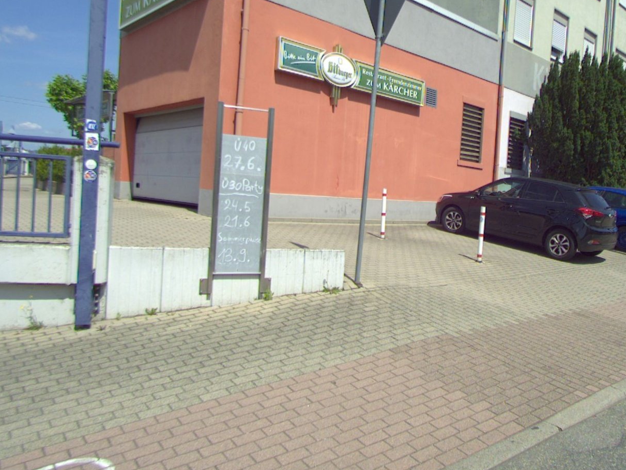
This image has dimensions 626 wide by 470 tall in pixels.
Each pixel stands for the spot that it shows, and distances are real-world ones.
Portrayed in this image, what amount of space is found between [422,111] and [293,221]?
4.82 meters

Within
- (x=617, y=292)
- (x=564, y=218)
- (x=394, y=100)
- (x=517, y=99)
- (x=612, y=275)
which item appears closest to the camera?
(x=617, y=292)

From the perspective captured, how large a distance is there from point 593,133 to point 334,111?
7953mm

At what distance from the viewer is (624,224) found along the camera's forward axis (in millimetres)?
11753

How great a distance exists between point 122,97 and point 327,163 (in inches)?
231

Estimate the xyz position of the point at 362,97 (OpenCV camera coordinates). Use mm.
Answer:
(1108, -2933, 11210)

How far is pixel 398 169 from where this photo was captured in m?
12.2

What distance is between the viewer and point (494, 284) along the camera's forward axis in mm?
7024

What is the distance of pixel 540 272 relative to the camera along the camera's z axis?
8164 mm

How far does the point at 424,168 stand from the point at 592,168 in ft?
18.0

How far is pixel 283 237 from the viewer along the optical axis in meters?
8.31

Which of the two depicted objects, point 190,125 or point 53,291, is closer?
point 53,291

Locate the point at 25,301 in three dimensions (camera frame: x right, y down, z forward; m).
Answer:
(-2.65, 0.58, 5.10)

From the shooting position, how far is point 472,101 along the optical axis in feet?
44.8

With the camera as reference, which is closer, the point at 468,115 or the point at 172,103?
the point at 172,103

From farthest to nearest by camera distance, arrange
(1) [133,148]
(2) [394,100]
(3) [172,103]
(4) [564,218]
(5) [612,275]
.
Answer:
1. (1) [133,148]
2. (2) [394,100]
3. (3) [172,103]
4. (4) [564,218]
5. (5) [612,275]

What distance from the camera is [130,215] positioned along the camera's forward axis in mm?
9509

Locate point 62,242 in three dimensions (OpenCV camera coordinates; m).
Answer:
(-2.37, 0.06, 5.18)

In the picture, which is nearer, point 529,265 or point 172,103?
point 529,265

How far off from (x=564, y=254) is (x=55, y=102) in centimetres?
2435

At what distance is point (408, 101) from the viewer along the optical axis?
1209 centimetres

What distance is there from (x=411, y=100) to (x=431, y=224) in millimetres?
2921

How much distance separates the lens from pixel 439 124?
1291cm
